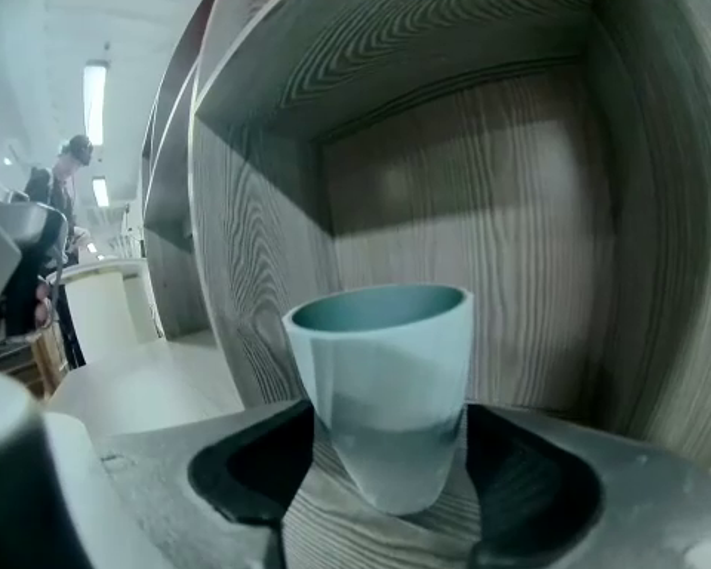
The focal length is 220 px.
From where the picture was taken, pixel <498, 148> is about 120 millimeters away.
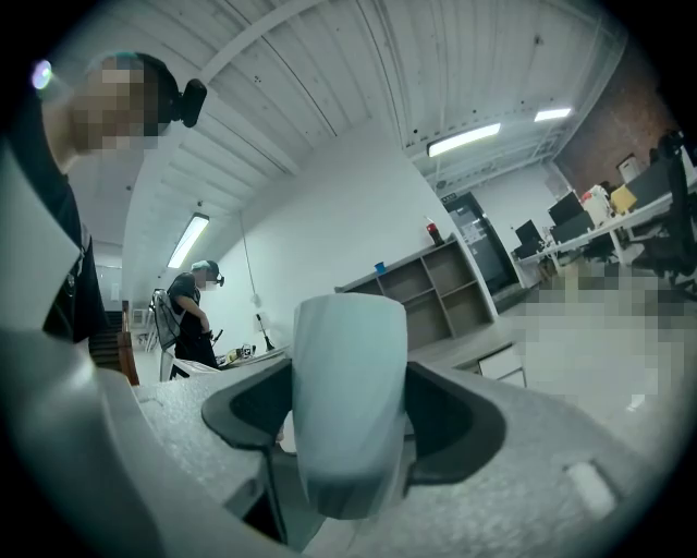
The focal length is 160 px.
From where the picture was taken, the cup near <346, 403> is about 65 millimeters away.
